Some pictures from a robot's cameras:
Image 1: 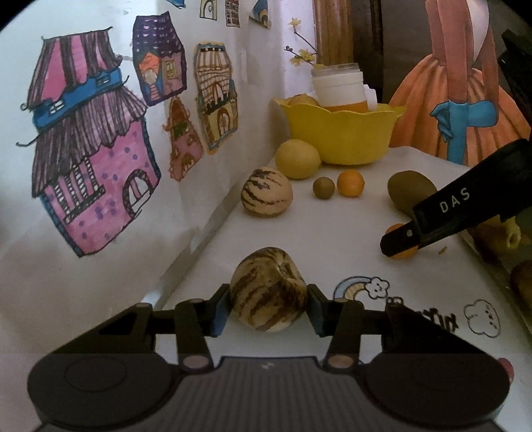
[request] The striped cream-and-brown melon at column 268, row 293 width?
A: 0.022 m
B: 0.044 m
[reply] B
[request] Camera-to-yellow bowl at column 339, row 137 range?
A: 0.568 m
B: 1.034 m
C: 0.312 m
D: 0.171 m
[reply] C
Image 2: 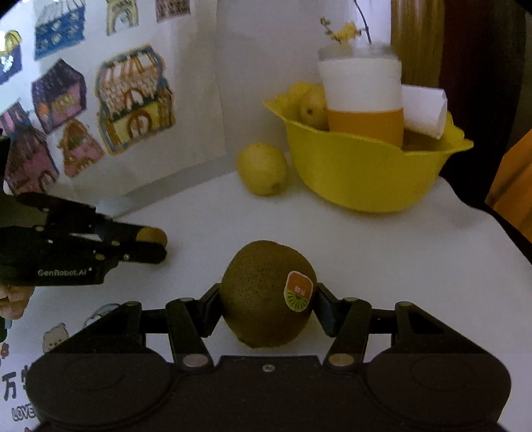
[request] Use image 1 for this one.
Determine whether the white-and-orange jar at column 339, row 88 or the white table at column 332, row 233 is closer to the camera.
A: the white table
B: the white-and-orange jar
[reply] A
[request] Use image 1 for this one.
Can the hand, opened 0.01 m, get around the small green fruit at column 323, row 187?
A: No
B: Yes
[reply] A
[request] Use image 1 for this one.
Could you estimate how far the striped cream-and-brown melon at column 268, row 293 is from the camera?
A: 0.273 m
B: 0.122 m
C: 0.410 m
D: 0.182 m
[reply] B
